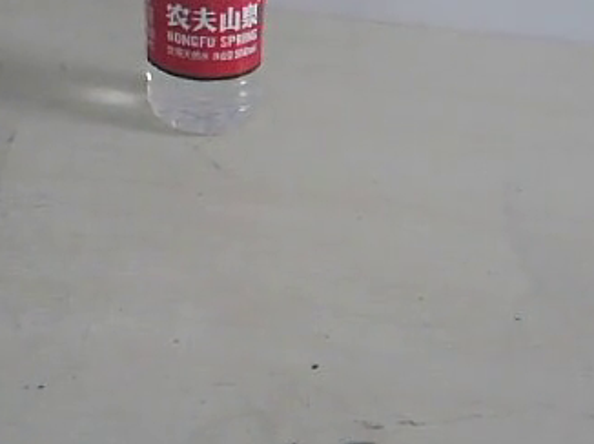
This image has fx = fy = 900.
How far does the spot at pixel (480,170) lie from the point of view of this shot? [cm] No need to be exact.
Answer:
50cm
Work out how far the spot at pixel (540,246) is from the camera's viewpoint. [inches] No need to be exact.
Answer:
18in
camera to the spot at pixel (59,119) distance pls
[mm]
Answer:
510mm
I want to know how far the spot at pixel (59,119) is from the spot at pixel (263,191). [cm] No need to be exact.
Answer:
13cm
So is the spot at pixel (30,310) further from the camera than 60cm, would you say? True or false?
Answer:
false
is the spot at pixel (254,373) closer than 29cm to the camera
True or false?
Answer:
false
